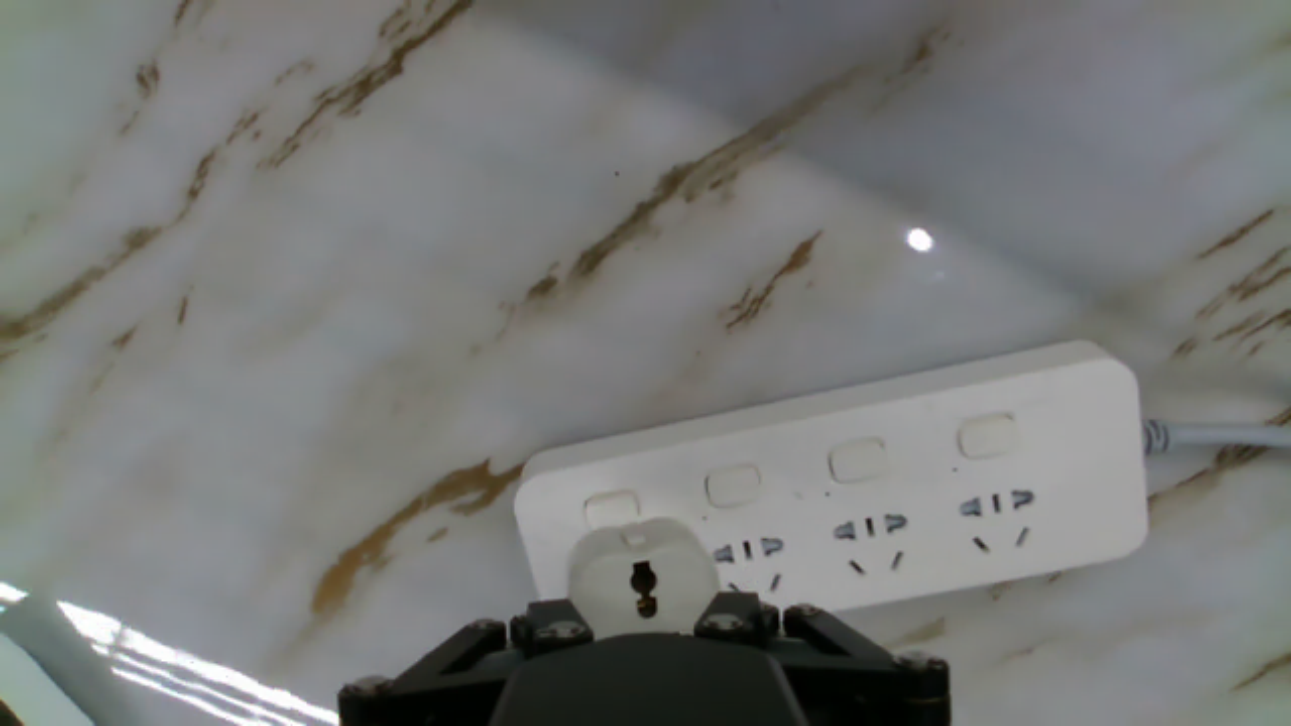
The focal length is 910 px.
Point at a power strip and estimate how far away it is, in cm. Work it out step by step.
Location: (943, 480)
Edges: (815, 396), (858, 605)
Span in pixels = sqrt((858 - 815)**2 + (605 - 396)**2) = 213 px
Real span ~ 7.7 cm
Distance from the camera = focal length * real span / span in pixels = 910 * 7.7 / 213 = 32.9 cm
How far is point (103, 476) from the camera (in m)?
0.342
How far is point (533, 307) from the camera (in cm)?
32.0
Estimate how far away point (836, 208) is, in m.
0.308
